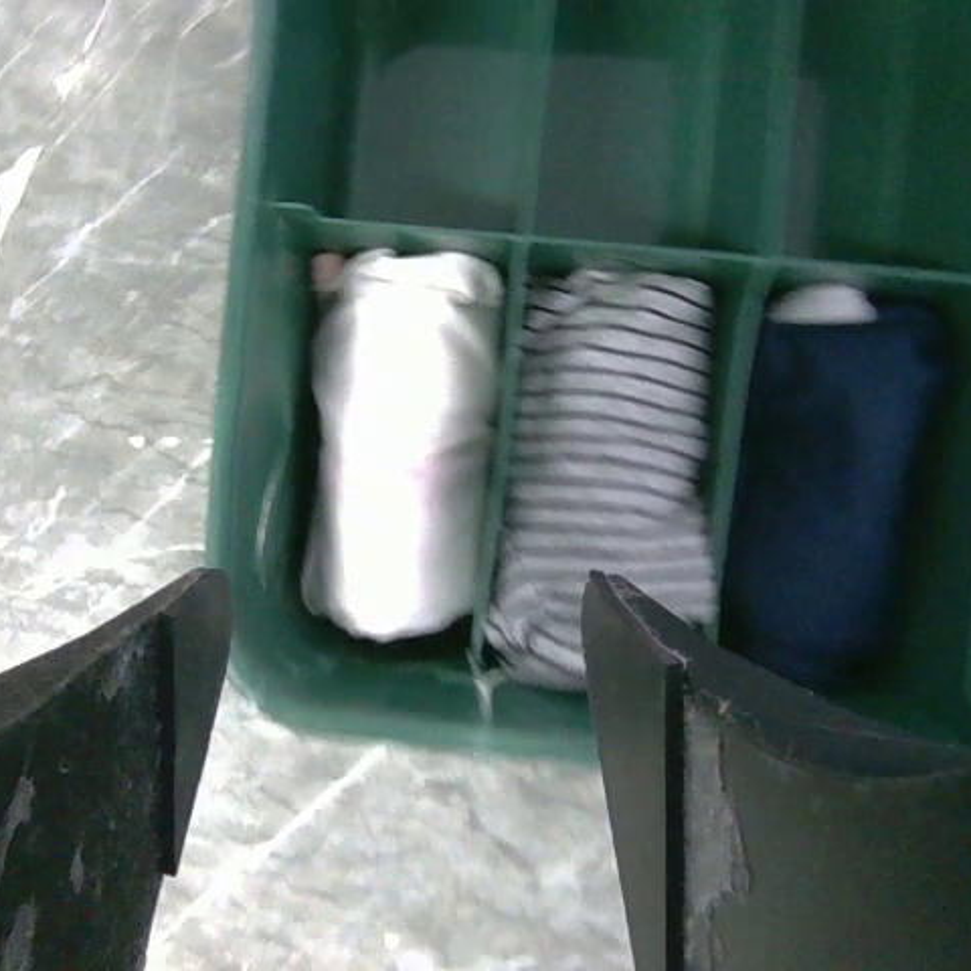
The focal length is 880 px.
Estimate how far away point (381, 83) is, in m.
0.274
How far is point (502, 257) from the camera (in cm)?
22.9
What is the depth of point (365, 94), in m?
0.273
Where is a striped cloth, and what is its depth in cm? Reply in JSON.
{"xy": [605, 504], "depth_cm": 22.7}
